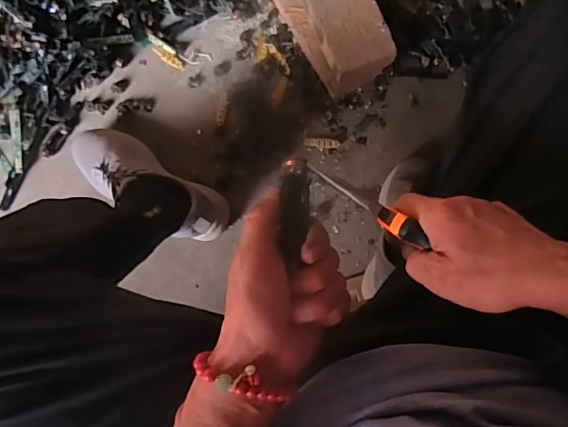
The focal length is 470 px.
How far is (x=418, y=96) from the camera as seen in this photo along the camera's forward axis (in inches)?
31.43

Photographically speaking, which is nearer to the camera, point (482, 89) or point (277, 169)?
point (482, 89)

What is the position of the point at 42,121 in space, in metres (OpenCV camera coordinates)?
(-0.374, -0.143, 0.787)

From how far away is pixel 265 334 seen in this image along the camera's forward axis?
0.284 m

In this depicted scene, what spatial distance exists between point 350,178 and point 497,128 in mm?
407

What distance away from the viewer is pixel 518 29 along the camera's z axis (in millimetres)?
419

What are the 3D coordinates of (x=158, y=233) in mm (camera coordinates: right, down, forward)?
(-159, 27, 634)

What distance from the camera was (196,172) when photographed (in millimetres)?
804

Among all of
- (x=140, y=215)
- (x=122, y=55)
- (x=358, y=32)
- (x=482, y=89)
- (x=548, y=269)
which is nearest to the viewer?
(x=548, y=269)

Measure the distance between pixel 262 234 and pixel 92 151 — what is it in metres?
0.511

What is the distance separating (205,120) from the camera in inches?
31.67

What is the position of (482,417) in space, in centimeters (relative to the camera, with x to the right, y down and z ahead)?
(11.6, 11.9, 26.2)

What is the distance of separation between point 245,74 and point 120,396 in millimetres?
566

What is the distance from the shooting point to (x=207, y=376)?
0.901 ft

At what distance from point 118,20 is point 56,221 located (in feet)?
1.339

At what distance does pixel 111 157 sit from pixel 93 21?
22.6 cm

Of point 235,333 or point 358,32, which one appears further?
point 358,32

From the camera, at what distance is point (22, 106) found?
77.2 cm

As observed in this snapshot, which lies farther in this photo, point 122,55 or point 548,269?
point 122,55

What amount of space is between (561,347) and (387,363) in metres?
0.113

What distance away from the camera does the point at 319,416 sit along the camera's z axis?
0.967ft

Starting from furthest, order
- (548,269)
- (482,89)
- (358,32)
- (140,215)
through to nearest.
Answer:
(358,32) > (140,215) > (482,89) > (548,269)

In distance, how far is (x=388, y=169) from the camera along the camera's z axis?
2.602 ft
